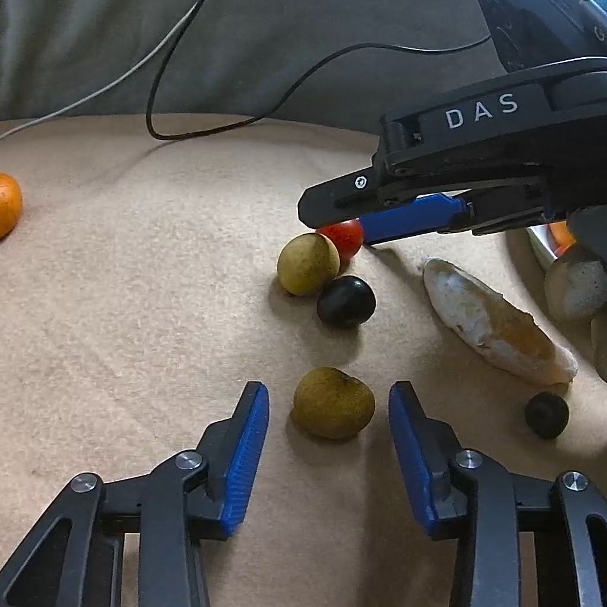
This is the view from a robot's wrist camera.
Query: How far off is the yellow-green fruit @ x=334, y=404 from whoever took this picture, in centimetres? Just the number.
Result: 11.6
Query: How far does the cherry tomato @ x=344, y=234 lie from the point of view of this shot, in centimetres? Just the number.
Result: 17.3
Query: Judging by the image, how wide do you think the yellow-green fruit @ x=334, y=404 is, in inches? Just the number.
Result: 1.1
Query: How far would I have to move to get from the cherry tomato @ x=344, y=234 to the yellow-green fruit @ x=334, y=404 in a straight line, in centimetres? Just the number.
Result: 8.7
